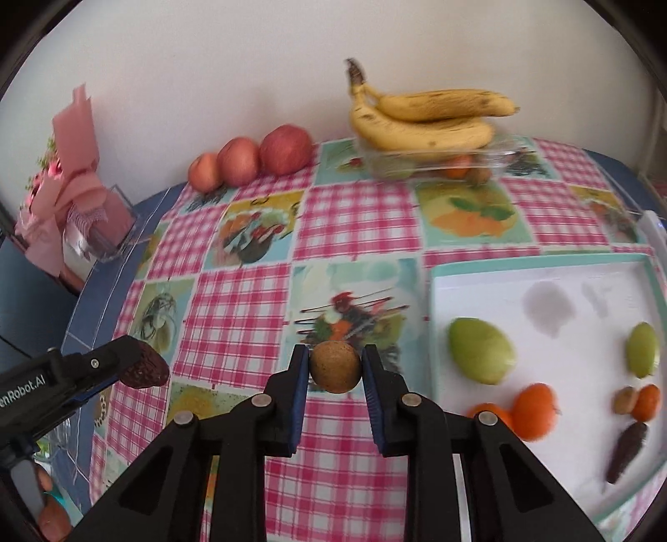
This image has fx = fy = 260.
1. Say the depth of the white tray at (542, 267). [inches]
6.3
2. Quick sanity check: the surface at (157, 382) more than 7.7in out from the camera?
no
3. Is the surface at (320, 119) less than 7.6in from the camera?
no
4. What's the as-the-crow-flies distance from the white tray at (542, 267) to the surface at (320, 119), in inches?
14.3
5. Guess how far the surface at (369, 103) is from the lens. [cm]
22.5
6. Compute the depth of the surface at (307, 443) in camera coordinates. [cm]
16.0
